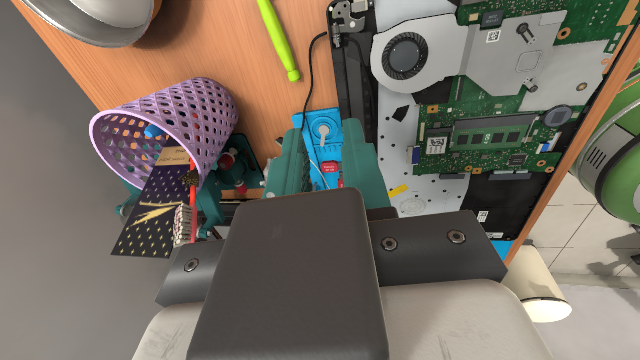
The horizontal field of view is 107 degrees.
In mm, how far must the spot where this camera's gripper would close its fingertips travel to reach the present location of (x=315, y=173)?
177

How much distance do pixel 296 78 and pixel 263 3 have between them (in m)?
0.067

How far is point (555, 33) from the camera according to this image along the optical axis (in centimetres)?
18.8

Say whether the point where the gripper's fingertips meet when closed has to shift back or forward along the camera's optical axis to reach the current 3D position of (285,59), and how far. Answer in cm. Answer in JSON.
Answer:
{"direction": "forward", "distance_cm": 7.9}

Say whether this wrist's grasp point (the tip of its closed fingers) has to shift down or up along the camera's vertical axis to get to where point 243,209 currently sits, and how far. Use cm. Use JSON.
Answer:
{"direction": "down", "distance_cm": 3.2}

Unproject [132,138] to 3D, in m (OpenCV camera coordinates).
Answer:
(-0.188, -0.042, 0.241)

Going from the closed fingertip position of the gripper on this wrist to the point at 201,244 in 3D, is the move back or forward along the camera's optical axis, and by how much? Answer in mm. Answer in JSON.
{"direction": "back", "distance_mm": 75}

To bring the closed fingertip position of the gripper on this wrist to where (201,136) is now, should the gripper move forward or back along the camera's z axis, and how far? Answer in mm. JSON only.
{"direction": "forward", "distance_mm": 59}

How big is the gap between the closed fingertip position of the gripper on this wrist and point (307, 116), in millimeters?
137

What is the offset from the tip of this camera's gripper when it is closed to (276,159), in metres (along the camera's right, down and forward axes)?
(-0.026, 0.014, -0.030)

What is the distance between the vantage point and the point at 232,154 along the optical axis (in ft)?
1.026

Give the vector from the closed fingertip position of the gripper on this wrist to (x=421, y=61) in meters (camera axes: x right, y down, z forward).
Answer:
(0.087, -0.081, 0.058)

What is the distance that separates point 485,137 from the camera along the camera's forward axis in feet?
0.833

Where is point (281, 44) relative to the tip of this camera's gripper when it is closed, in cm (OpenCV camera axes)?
(-4.0, -10.3, 7.1)

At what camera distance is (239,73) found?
26.4 cm

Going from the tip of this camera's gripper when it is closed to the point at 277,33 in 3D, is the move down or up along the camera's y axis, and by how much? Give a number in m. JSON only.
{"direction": "up", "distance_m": 0.110}

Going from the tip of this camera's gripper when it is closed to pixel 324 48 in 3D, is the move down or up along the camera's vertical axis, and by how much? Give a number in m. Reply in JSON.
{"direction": "up", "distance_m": 0.104}

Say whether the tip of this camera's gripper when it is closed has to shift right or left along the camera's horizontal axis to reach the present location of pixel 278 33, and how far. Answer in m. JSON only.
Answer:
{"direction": "left", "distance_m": 0.042}
